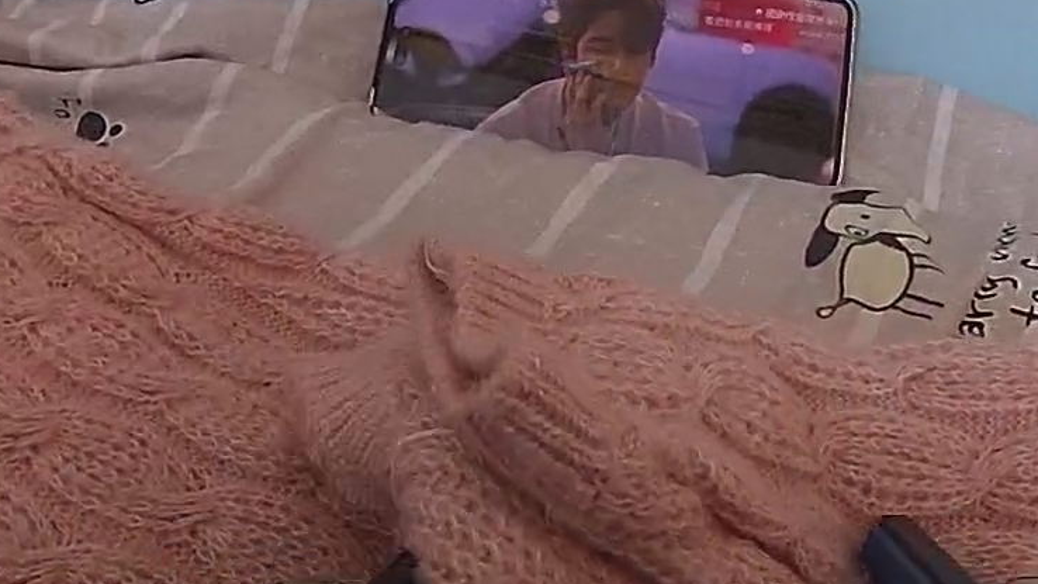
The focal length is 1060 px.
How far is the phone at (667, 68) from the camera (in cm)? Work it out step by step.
Real size ≈ 16.2 cm
Endpoints: (382, 33), (849, 91)
Size in the image = √((849 - 382)² + (91 - 33)²) = 471 px
Depth = focal length · real size / size in the image = 1060 · 16.2 / 471 = 36.5 cm
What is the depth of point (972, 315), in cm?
25.2
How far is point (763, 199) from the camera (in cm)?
29.5
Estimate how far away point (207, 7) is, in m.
0.346
